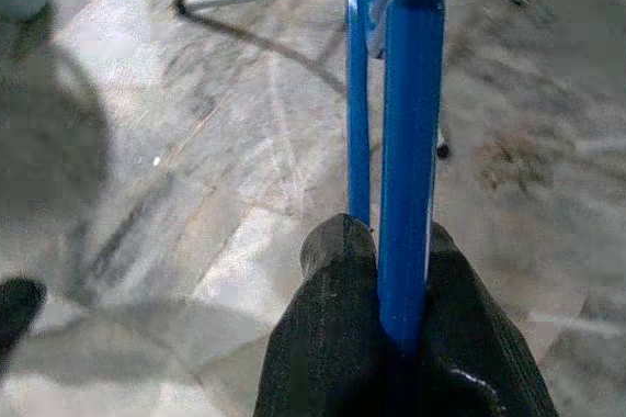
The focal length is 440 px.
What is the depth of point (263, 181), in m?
0.783
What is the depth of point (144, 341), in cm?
67.7
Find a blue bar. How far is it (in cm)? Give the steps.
Location: (414, 29)
Opposite edges: (401, 353), (415, 8)
Size in pixels = √((415 − 401)² + (353 − 8)²) = 345 px
Real size ≈ 4.6 cm
Depth = focal length × real size / size in pixels = 440 × 4.6 / 345 = 5.9 cm
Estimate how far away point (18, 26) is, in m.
0.793
